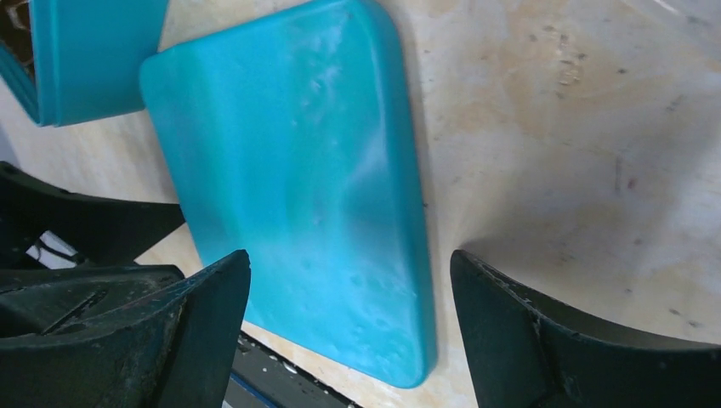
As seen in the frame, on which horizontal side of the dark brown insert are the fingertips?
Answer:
Right
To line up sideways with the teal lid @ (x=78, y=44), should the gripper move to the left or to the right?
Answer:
Left
